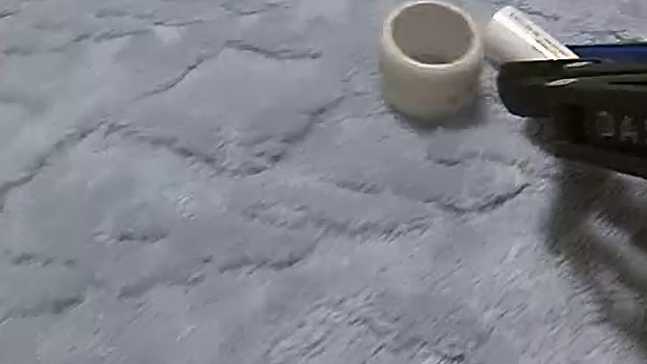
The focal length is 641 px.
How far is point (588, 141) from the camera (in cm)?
12.5
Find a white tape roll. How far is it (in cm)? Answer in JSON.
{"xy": [430, 58], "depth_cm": 20.1}
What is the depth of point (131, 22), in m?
0.25
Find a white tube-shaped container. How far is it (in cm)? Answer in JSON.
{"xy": [524, 37], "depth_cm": 19.1}
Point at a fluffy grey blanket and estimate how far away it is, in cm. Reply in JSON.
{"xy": [129, 214], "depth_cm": 18.0}
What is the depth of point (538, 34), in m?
0.19
